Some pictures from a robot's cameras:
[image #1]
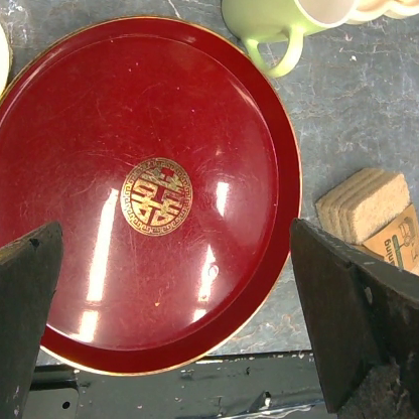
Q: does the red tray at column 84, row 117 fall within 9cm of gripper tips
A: No.
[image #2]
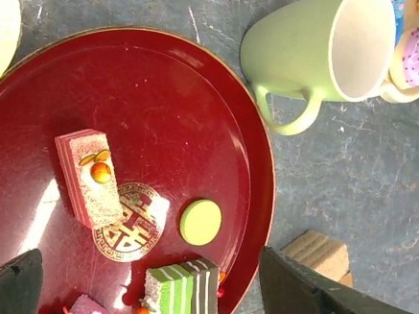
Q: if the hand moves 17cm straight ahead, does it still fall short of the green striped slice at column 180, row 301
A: No.
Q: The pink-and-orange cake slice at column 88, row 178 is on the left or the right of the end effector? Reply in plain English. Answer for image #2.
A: Relative to the end effector, the pink-and-orange cake slice at column 88, row 178 falls on the left.
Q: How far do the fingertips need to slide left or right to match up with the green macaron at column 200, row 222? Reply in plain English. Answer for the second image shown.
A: The sideways correction needed to align the end effector with the green macaron at column 200, row 222 is 4.6cm right.
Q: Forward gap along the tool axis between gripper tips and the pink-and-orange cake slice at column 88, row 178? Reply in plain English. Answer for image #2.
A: The axial distance from the jaws to the pink-and-orange cake slice at column 88, row 178 is 9.8cm.
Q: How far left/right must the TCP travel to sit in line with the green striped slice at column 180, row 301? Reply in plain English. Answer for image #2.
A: The TCP must translate sideways to align with the green striped slice at column 180, row 301, by 2.6cm right.
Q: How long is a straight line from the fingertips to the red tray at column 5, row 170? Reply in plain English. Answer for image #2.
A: From the fingertips, the distance to the red tray at column 5, row 170 comes to 15.6cm.
